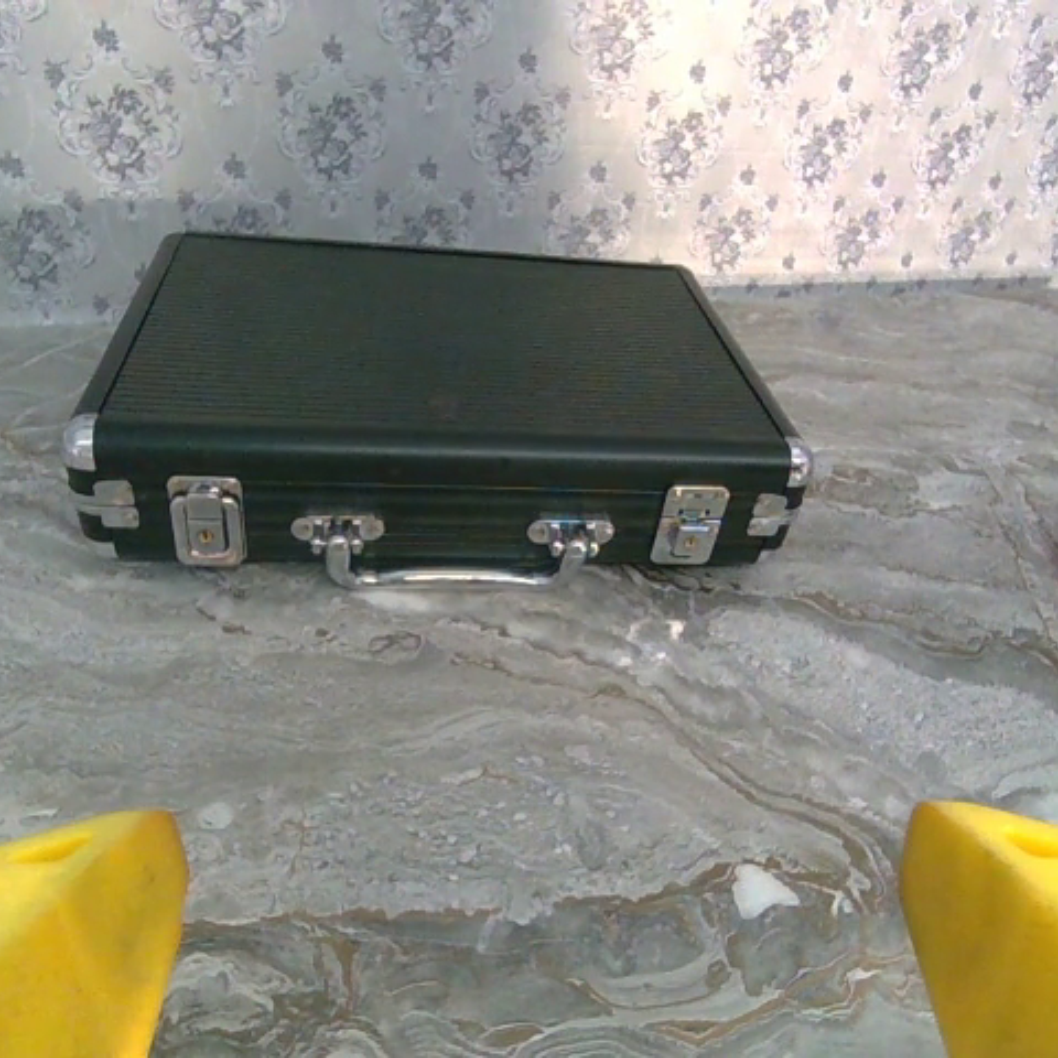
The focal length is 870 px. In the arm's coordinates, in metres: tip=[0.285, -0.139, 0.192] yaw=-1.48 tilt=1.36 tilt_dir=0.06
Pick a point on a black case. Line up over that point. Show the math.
Black case: at (430, 364)
Going straight down, the gripper lands: below the image
Gap right in the image ≈ -0.034 m
Gap up in the image ≈ 0.292 m
Image right, in the arm's axes = (cos(yaw), sin(yaw)) = (cos(-1.48), sin(-1.48)) = (0.091, -0.996)
Image up, in the arm's axes = (-sin(yaw), cos(yaw)) = (0.996, 0.091)
Move = gap right · image right + gap up · image up = -0.034 · (0.091, -0.996) + 0.292 · (0.996, 0.091) = (0.288, 0.060) m
New position = tip + move = (0.285, -0.139) + (0.288, 0.060) = (0.573, -0.079) m
Length of the move = √(0.288² + 0.060²) = 0.294 m
Lined up before the move (within 0.02 m)? 0.294 ≥ 0.02, so no
